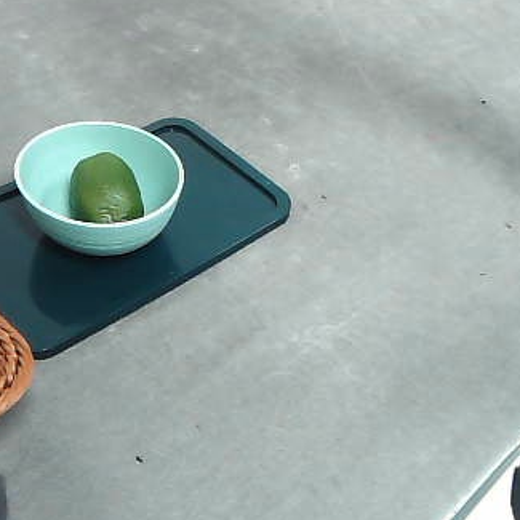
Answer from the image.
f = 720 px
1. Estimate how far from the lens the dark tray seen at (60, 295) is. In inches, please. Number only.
20.7
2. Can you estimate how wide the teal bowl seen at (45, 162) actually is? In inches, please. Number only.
4.6
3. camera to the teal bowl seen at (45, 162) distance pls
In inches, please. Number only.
21.7
